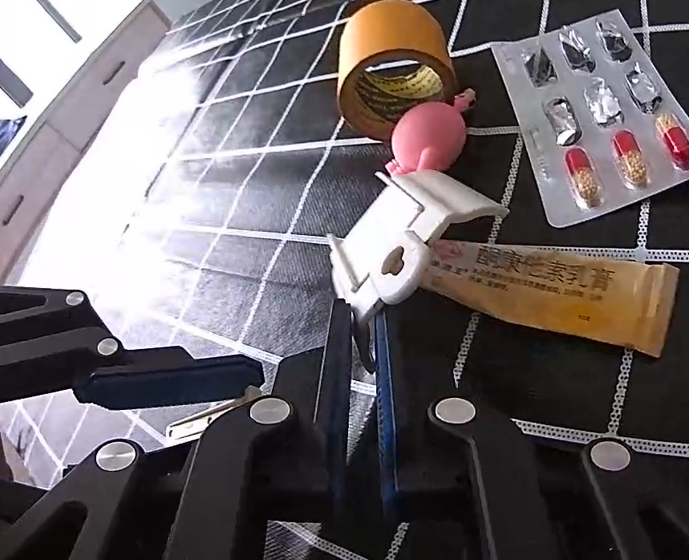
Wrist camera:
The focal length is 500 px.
Measured point to point, the squeezer at pixel (413,237) and the orange ointment tube at pixel (565,298) are 2 inches apart.
The z-distance from the camera to the orange ointment tube at pixel (565,298) is 5 inches.
Of the squeezer at pixel (413,237) and the surface at (181,394), the one nearer the lens is the squeezer at pixel (413,237).
Along the camera's viewing axis, the surface at (678,298) is 4 inches out.
The estimated depth of the surface at (557,260) from the camera is 5 inches.
Along the camera's viewing axis, the surface at (18,46) is 64 inches out.
Measured from the camera, the farther of the surface at (560,215) and the surface at (83,173) is the surface at (83,173).
From the viewpoint of this photo, the surface at (553,344) is 5 inches away.
